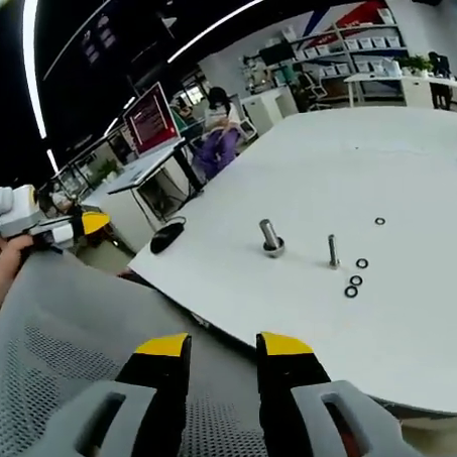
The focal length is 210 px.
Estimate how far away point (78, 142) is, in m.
4.138
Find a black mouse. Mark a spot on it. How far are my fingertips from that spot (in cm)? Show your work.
Where the fingertips would meet: pixel (232, 328), depth ≈ 12.8 cm
Black mouse: pixel (165, 236), depth ≈ 55.8 cm
Ahead = object depth − fingertip depth = 55.8 − 12.8 = 43.0 cm
Right of the fingertips ≈ -14.1 cm
Down from the fingertips ≈ -6.8 cm
Distance = √(ahead² + right² + down²) = √(43.0² + (-14.1)² + (-6.8)²) = 45.8 cm
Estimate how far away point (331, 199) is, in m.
0.390
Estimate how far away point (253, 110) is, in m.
3.116
